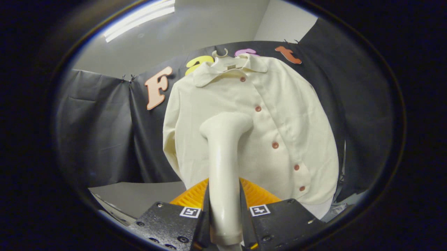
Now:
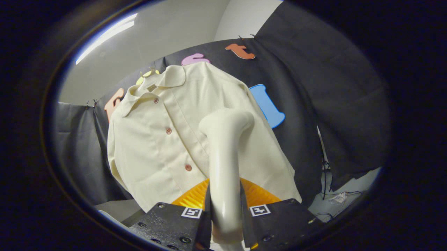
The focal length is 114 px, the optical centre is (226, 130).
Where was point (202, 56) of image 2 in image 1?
[254, 52]
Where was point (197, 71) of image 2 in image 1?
[274, 64]
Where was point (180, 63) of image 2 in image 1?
[233, 55]
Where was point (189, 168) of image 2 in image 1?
[275, 145]
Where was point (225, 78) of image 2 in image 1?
[299, 78]
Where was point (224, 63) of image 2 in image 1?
hidden
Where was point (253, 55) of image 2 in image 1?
[300, 61]
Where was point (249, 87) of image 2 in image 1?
hidden
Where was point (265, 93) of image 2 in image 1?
hidden
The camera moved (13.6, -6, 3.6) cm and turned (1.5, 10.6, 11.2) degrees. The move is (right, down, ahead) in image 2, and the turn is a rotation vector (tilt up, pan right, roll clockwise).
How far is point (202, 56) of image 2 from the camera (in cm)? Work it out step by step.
Same point in image 1: (254, 52)
Lens distortion: too large to triangulate
Depth ≈ 66.3 cm
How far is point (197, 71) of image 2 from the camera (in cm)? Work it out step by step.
Same point in image 1: (274, 64)
Lens distortion: too large to triangulate
Depth ≈ 28.5 cm
